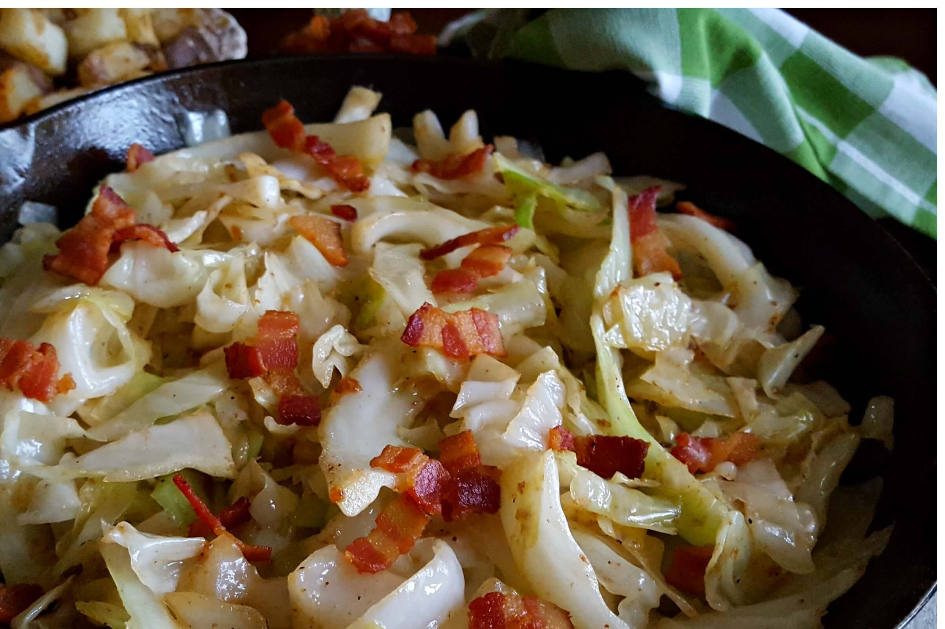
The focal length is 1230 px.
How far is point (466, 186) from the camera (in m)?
0.40
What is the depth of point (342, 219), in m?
0.37
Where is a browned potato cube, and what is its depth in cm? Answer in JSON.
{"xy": [7, 93], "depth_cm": 46.2}
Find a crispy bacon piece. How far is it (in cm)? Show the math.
Pixel: (516, 619)
Endpoints: (469, 617), (571, 621)
Apparent size = sqrt((571 - 469)^2 + (621 - 617)^2) = 102 px
True size ≈ 2.4 cm
Depth = focal length * true size / apparent size = 1230 * 2.4 / 102 = 28.9 cm
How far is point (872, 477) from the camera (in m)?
0.34
